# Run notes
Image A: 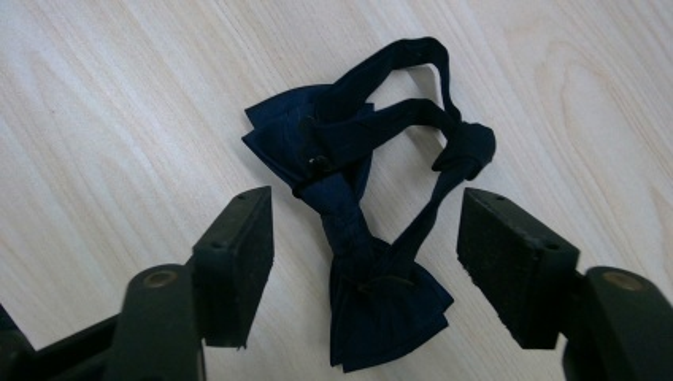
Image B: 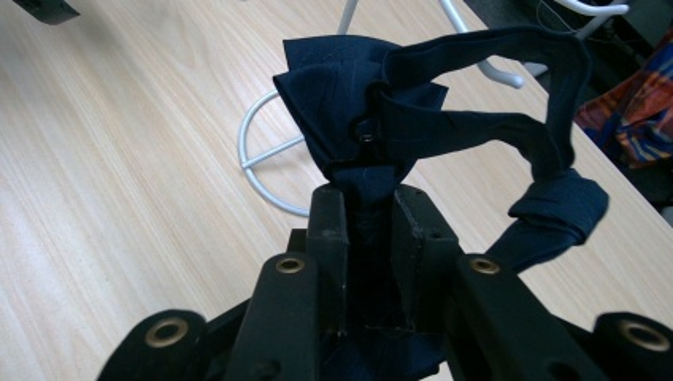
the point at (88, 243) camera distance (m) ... 0.247
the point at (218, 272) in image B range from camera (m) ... 0.262
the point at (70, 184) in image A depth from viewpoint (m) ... 0.138
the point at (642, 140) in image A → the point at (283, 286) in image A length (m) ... 0.176
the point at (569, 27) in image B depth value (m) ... 1.470
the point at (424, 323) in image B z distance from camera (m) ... 0.080
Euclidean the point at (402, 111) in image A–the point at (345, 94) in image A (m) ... 0.023
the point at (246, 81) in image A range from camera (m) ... 0.144
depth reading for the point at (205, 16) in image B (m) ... 0.345
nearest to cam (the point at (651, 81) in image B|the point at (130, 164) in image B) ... point at (130, 164) in image B
